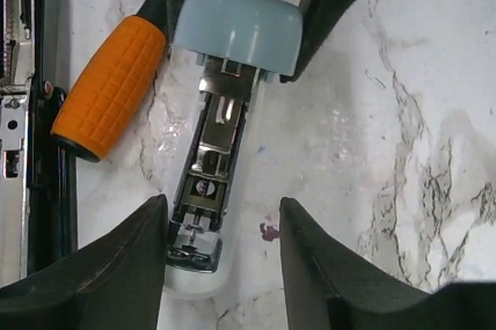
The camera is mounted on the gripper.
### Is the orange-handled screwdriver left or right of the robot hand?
Left.

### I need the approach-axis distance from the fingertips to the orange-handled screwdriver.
0.06 m.

